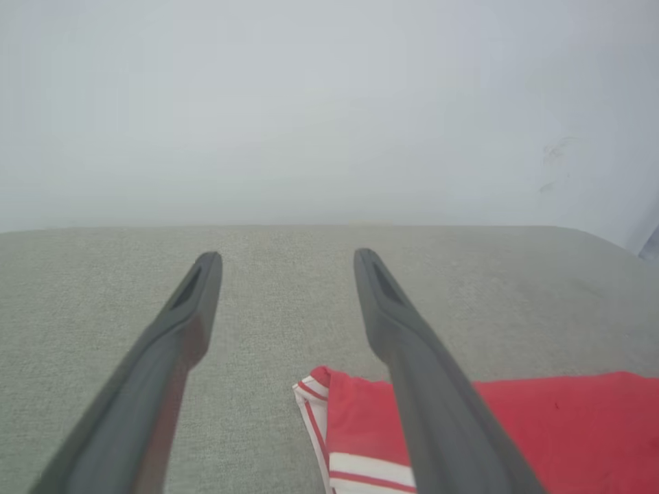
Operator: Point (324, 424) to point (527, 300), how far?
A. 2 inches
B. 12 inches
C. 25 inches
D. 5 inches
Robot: B
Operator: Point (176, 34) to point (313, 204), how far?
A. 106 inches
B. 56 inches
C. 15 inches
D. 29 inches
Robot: C
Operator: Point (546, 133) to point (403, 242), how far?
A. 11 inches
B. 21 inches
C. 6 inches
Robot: B
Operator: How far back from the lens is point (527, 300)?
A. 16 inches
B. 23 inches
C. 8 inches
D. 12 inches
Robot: A
